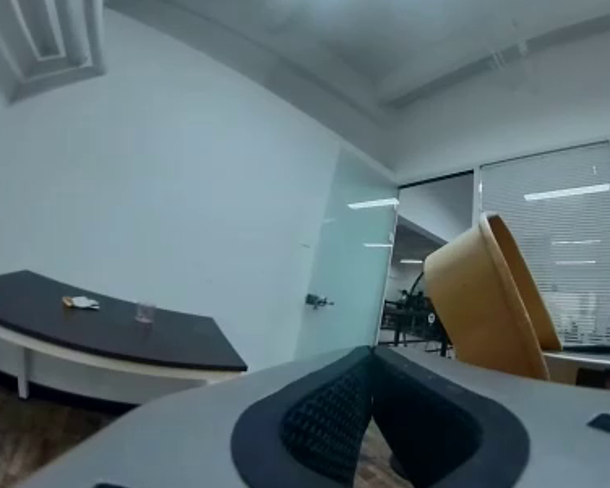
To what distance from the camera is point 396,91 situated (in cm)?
264.8

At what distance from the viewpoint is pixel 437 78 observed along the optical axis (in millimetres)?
2419

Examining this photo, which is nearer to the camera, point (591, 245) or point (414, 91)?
point (591, 245)

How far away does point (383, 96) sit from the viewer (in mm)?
2821

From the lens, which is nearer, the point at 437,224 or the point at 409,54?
the point at 409,54

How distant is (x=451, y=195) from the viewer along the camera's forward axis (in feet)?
8.55

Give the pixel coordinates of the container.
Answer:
[490,302]

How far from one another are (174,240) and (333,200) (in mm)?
1420

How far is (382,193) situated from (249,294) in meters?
1.81

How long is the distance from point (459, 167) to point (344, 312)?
194.8 centimetres

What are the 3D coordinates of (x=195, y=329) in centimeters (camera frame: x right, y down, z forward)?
(-64.9, 49.6, 141.5)

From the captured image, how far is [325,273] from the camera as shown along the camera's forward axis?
2317 mm

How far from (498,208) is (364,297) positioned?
1627 millimetres

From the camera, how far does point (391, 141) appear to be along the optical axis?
10.188 ft

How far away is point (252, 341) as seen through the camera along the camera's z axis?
1.97m

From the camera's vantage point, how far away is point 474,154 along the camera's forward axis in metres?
2.03

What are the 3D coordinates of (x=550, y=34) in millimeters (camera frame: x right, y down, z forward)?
(2485, -2325, 1227)

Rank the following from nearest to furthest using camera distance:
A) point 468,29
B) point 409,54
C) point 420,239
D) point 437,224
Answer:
point 468,29 < point 409,54 < point 437,224 < point 420,239
